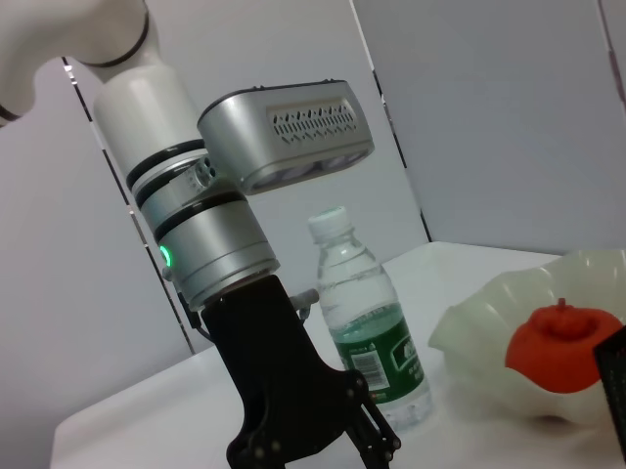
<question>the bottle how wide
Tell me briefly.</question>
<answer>Looks like 5.9 centimeters.</answer>
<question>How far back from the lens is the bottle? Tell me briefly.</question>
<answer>Roughly 44.7 centimeters from the viewpoint.</answer>
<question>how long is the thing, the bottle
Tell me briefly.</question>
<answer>Best guess, 18.1 centimeters.</answer>
